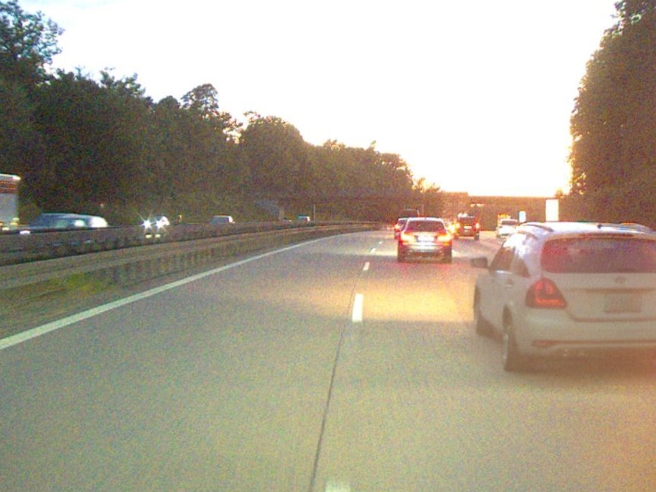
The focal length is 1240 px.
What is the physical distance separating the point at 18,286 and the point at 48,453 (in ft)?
34.2

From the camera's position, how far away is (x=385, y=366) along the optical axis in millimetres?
12608

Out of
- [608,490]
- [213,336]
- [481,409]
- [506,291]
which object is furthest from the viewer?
[213,336]

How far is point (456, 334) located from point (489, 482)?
8817 mm

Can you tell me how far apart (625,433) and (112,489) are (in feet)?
12.4

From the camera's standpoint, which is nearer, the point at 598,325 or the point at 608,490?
the point at 608,490

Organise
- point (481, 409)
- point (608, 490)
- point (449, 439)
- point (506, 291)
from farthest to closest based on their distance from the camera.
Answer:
point (506, 291) → point (481, 409) → point (449, 439) → point (608, 490)

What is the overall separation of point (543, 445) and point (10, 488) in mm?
3477

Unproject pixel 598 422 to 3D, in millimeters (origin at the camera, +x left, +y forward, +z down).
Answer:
(-2084, 9589, 1297)

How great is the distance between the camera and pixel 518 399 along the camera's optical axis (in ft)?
34.0

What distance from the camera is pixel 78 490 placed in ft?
22.6

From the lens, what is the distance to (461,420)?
9.26 meters

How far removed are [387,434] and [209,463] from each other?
5.01ft

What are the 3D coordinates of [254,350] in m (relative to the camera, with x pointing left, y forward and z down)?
(0.82, 14.02, 1.11)

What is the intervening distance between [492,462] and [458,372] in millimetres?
4423

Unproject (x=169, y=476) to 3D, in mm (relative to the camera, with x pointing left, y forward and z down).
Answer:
(917, 7281, 1269)

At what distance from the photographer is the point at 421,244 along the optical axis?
40.8 meters

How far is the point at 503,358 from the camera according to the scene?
528 inches

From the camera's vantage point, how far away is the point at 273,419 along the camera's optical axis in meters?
9.36

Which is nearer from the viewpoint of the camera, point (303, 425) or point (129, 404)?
point (303, 425)

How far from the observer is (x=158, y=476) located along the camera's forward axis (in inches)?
284

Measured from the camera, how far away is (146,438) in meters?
8.45

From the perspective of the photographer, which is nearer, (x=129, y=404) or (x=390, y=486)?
(x=390, y=486)
